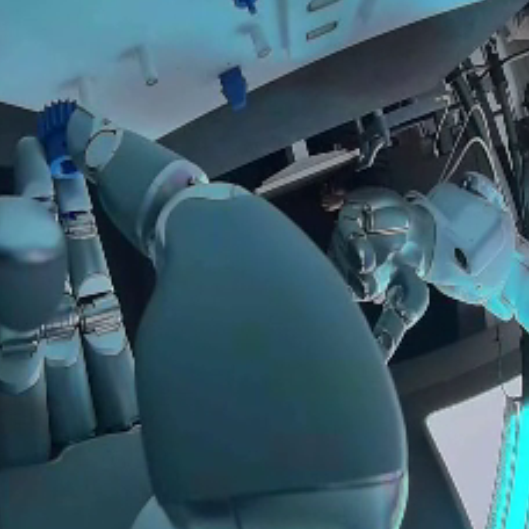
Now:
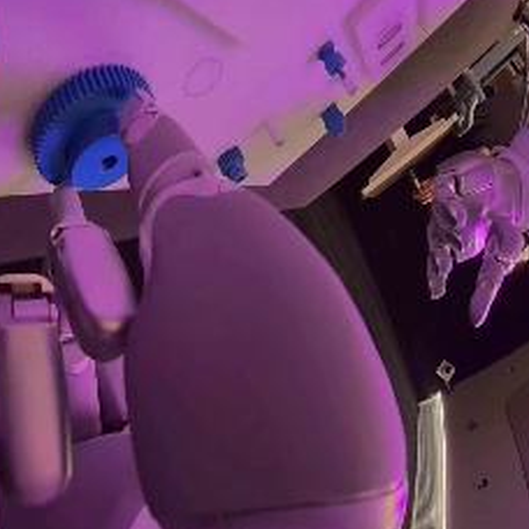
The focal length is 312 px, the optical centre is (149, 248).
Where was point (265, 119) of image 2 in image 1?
[137, 42]
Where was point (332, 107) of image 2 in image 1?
[235, 71]
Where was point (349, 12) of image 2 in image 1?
out of view
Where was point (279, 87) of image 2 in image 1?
out of view
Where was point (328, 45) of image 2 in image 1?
out of view
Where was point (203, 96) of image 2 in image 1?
out of view
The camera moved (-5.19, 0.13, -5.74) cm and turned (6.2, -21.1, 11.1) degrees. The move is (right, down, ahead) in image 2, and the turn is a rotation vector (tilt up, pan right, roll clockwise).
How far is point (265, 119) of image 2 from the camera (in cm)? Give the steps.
Same point in image 1: (137, 42)
Lens distortion: too large to triangulate
Depth ≈ 22.5 cm
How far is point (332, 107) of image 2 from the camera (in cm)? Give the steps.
Same point in image 1: (235, 71)
Lens distortion: too large to triangulate
Depth ≈ 25.6 cm
